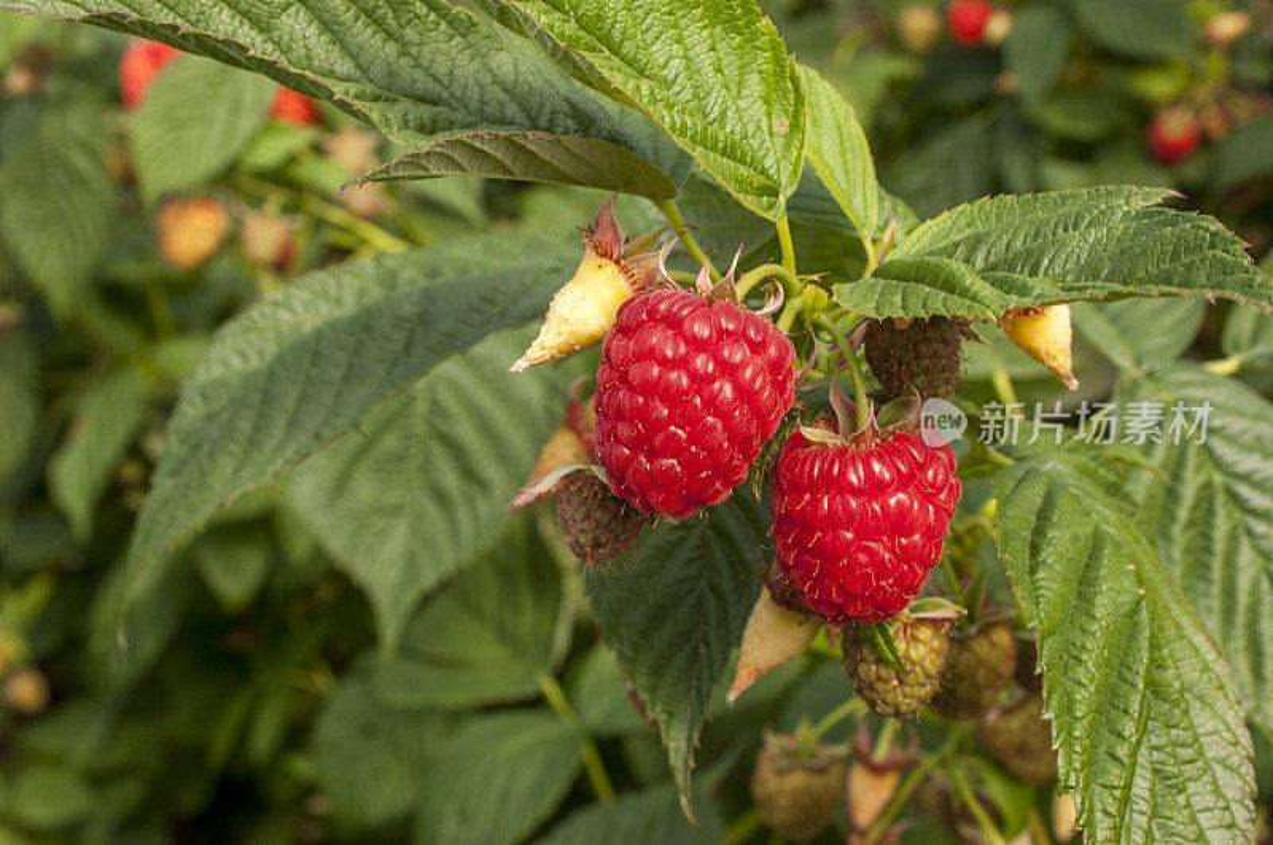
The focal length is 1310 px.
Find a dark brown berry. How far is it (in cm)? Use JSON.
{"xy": [917, 355], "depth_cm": 13.6}
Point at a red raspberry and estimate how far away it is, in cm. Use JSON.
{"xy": [688, 398], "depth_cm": 12.7}
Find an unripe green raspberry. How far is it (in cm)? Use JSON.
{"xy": [893, 680], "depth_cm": 14.1}
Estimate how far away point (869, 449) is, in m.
0.135
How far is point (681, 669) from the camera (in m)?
0.162
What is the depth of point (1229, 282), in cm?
11.3
